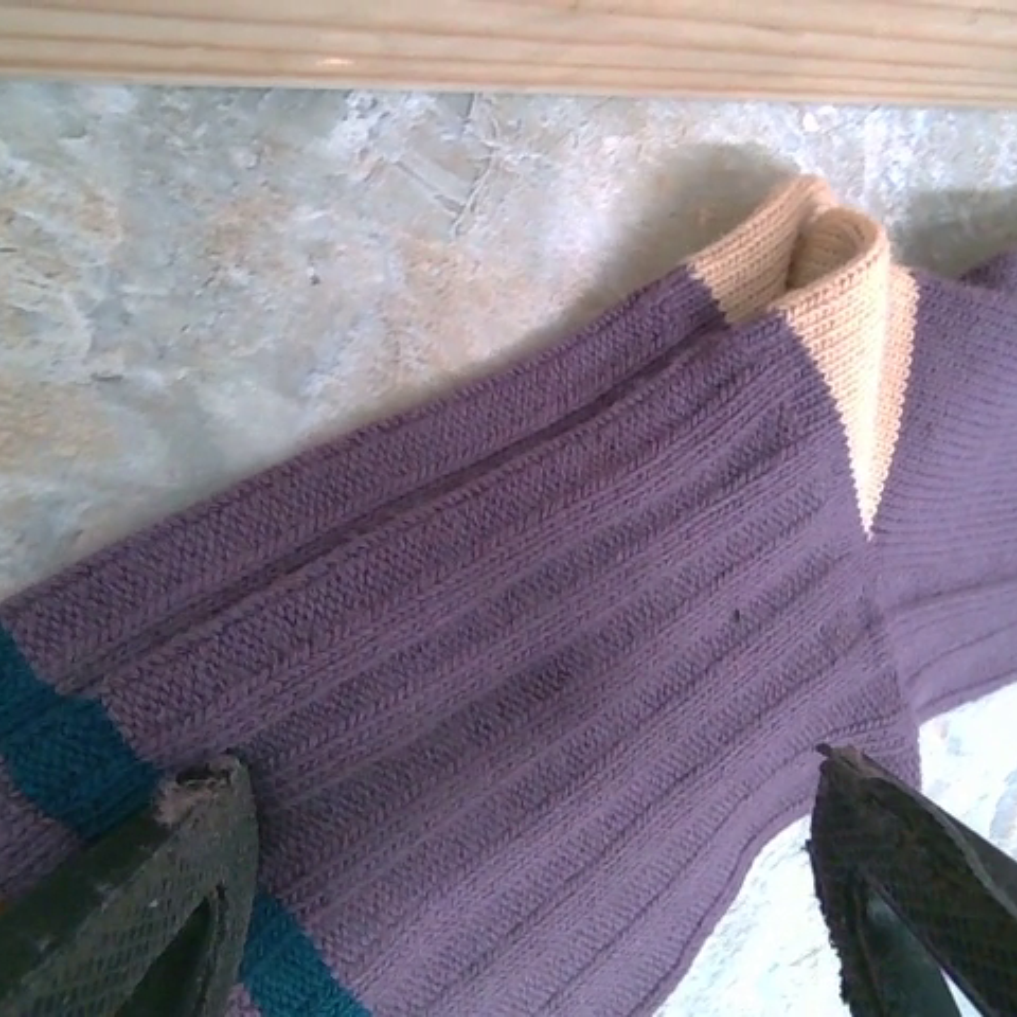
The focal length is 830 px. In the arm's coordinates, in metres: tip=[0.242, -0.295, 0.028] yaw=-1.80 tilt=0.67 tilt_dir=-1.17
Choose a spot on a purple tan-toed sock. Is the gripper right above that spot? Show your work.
Purple tan-toed sock: pixel (528, 645)
Spot straight below the gripper: (474, 757)
Offset right in the picture ~ 0.008 m
Offset up in the picture ~ 0.014 m
Picture right, in the arm's axes = (cos(yaw), sin(yaw)) = (cos(-1.80), sin(-1.80)) = (-0.227, -0.974)
Picture up, in the arm's axes = (-sin(yaw), cos(yaw)) = (0.974, -0.227)
Move = offset right * picture right + offset up * picture up = 0.008 * (-0.227, -0.974) + 0.014 * (0.974, -0.227) = (0.012, -0.011) m
Goal = tip + move = (0.242, -0.295) + (0.012, -0.011) = (0.254, -0.306) m
Distance to move = sqrt(0.012**2 + (-0.011)**2) = 0.016 m
Lined up (within 0.02 m)? 0.016 < 0.02, so yes
